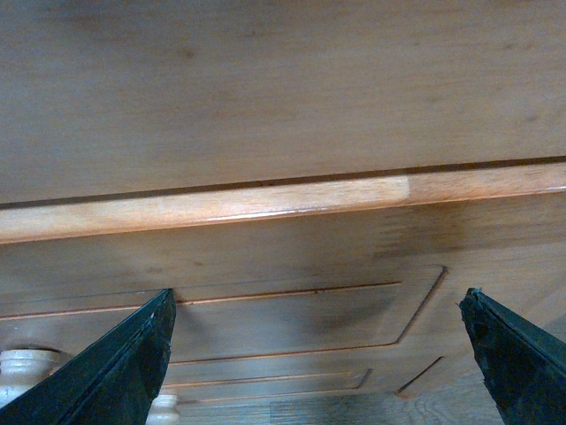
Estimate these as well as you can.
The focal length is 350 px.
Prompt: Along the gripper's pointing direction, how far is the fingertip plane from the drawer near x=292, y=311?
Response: 7 millimetres more.

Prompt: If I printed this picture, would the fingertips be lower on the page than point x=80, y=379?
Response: Nope.

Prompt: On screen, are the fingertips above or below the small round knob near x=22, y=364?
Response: In the image, the fingertips are above the small round knob near x=22, y=364.

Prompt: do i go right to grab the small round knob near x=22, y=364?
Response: Nope.

